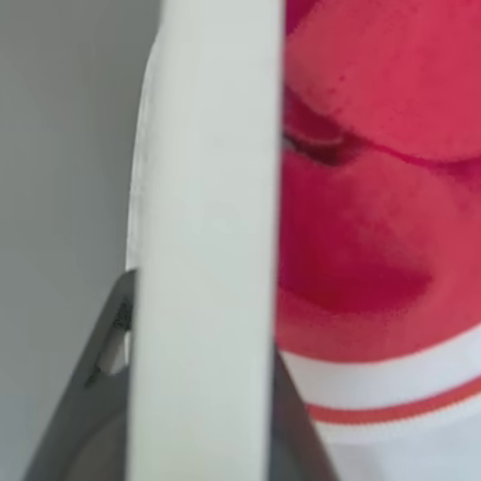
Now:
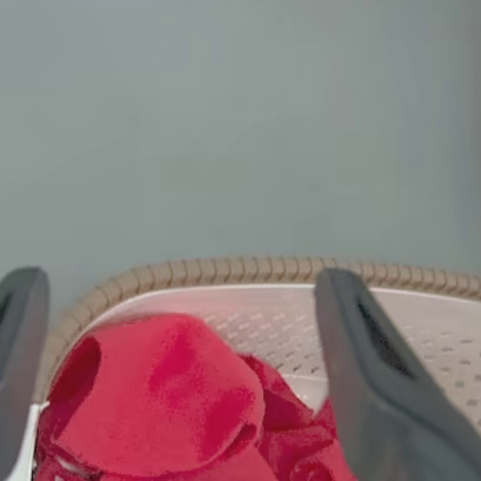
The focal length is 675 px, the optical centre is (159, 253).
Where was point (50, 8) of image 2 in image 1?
out of view
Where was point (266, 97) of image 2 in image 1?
out of view
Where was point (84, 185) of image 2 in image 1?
out of view
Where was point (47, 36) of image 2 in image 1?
out of view
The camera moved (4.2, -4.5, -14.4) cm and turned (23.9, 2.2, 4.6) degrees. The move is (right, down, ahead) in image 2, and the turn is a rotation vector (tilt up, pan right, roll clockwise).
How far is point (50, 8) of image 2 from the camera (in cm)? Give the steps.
Match in image 1: out of view, so can't triangulate
Estimated depth ≈ 43.5 cm
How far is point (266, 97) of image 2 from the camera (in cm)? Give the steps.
Match in image 1: out of view, so can't triangulate
Estimated depth ≈ 46.8 cm
